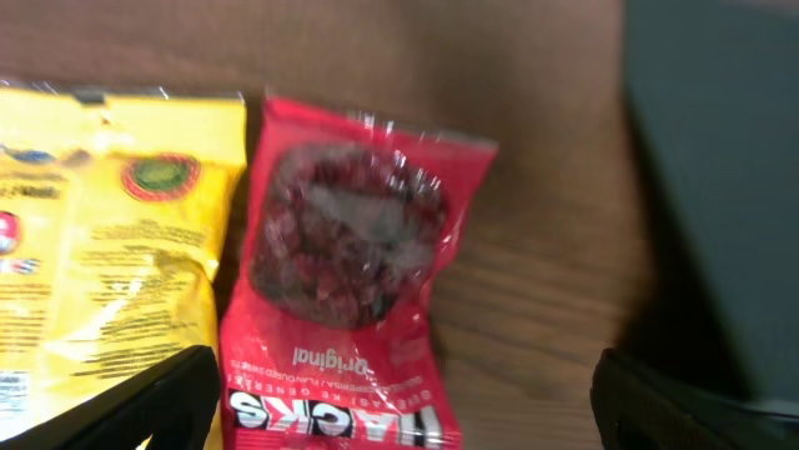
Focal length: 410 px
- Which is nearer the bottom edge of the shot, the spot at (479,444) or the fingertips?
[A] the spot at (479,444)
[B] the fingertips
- A
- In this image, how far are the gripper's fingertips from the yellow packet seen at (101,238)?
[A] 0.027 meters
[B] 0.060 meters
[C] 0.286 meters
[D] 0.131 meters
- D
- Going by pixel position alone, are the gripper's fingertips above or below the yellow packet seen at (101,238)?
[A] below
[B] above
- A
